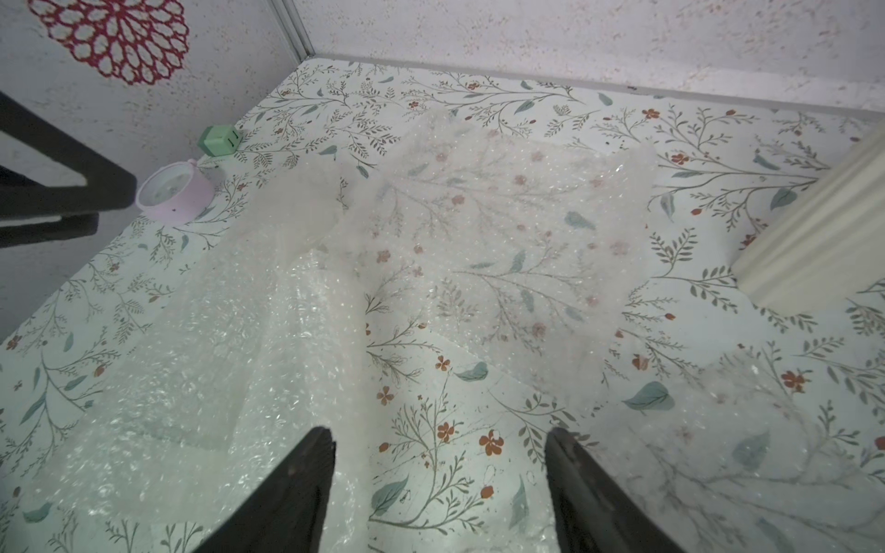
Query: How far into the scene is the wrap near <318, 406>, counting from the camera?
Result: Close to 19.9 centimetres.
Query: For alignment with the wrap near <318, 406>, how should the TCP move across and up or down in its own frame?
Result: You'd move 7.8 centimetres to the left and 7.3 centimetres down.
